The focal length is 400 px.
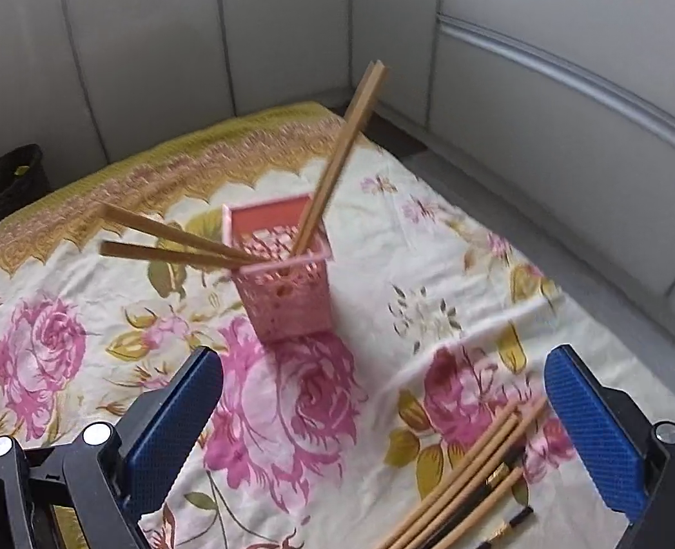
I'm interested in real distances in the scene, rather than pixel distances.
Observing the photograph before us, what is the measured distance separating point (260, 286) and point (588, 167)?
0.658m

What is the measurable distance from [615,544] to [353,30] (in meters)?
1.305

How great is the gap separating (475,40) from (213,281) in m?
0.725

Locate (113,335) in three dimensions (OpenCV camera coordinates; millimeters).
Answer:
(-225, 64, 350)

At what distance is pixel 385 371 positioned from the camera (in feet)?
1.054

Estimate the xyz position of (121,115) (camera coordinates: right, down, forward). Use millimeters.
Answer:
(-592, -402, 889)

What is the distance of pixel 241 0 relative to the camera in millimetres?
848

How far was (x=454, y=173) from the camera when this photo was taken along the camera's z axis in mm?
1015

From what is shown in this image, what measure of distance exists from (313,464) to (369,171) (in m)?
0.361

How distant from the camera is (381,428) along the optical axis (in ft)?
0.943

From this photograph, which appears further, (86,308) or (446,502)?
(86,308)

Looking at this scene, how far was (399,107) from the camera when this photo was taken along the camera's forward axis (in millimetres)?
1058

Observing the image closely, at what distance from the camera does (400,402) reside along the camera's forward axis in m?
0.300

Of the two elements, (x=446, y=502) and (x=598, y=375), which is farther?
(x=598, y=375)

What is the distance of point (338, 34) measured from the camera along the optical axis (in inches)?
41.79

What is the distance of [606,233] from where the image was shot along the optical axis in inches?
25.62

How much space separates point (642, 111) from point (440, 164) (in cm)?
61.5

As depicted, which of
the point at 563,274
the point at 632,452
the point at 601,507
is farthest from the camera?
the point at 563,274

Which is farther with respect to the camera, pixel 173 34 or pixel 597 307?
pixel 173 34

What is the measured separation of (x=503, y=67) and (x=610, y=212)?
0.368 m

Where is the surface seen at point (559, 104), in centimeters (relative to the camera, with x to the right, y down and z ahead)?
(41.4, -31.7, 61.5)

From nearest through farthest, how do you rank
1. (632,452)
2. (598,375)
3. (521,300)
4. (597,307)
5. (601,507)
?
(632,452) < (601,507) < (598,375) < (521,300) < (597,307)

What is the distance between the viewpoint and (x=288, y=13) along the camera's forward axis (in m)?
0.939
